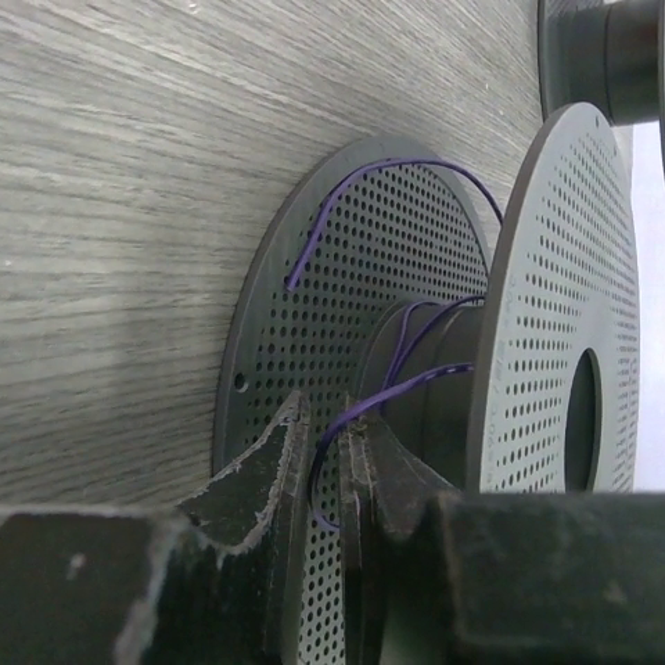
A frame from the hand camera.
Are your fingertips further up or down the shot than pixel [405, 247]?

down

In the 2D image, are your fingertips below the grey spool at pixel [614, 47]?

yes

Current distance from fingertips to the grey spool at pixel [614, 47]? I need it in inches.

13.5

